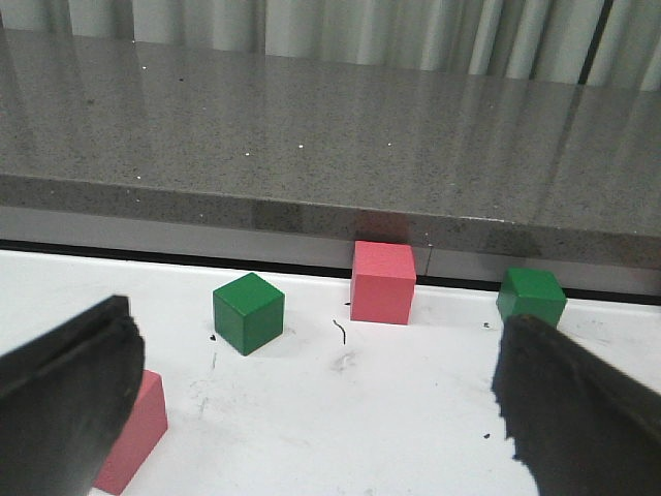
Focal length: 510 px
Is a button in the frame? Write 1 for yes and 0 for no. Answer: 0
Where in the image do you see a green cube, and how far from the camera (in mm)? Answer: (x=247, y=311), 448 mm
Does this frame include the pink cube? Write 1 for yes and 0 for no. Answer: 1
